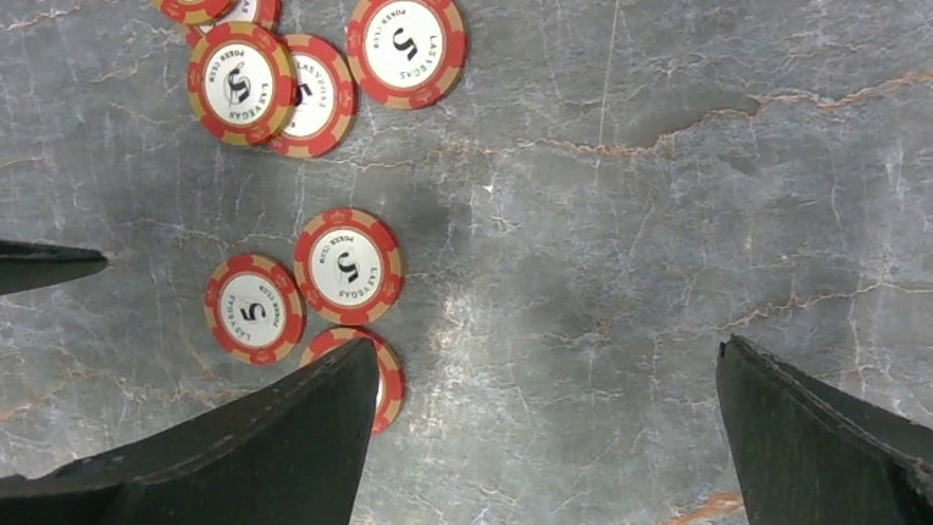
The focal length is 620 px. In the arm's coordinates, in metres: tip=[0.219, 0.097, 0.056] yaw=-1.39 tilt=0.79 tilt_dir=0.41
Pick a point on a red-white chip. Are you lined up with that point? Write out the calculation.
Red-white chip: pixel (346, 255)
Going straight down, the gripper lands at: (581, 312)
Gap right in the picture ≈ -0.079 m
Gap up in the picture ≈ 0.017 m
Picture right, in the arm's axes = (cos(yaw), sin(yaw)) = (cos(-1.39), sin(-1.39)) = (0.180, -0.984)
Picture up, in the arm's axes = (-sin(yaw), cos(yaw)) = (0.984, 0.180)
Move = gap right · picture right + gap up · picture up = -0.079 · (0.180, -0.984) + 0.017 · (0.984, 0.180) = (0.003, 0.081) m
Target = tip + move = (0.219, 0.097) + (0.003, 0.081) = (0.222, 0.178) m
Length of the move = √(0.003² + 0.081²) = 0.081 m
Lined up (within 0.02 m)? 0.081 ≥ 0.02, so no
